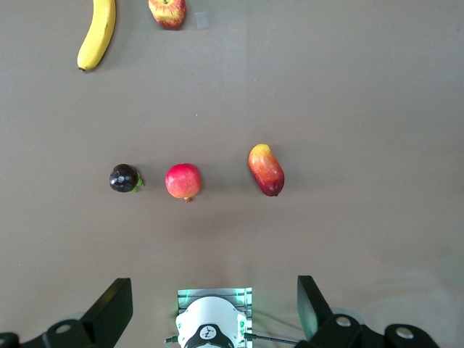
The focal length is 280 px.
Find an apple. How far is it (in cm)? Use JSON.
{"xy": [167, 11], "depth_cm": 50.9}
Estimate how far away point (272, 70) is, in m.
0.600
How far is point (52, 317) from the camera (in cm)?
74.1
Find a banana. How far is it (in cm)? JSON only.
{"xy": [98, 32], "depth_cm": 54.2}
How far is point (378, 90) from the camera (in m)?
0.617
